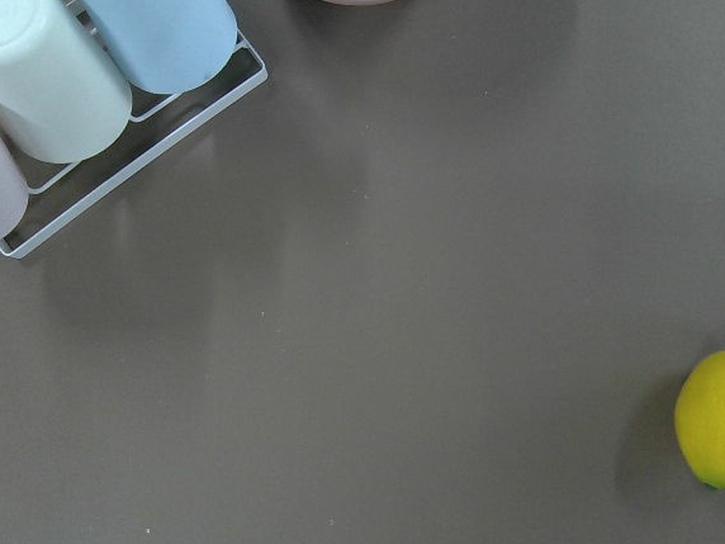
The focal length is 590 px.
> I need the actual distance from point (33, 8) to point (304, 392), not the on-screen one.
27.3 cm
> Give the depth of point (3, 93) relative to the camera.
29.2 cm
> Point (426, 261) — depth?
42.0 cm
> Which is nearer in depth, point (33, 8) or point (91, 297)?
Point (33, 8)
